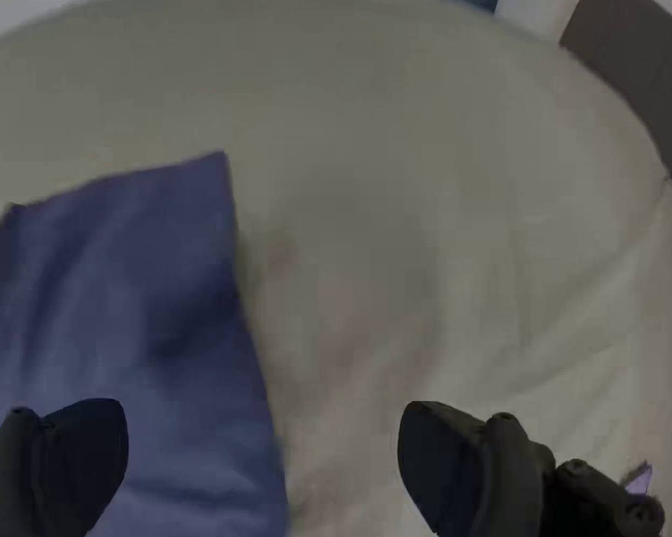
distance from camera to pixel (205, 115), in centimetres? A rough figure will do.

19 centimetres.

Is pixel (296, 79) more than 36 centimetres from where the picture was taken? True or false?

False.

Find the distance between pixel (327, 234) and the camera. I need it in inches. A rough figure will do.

7 inches.

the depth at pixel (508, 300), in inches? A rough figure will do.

7 inches.

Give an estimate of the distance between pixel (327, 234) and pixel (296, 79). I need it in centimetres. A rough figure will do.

15 centimetres.

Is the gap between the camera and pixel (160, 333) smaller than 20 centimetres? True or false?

True.

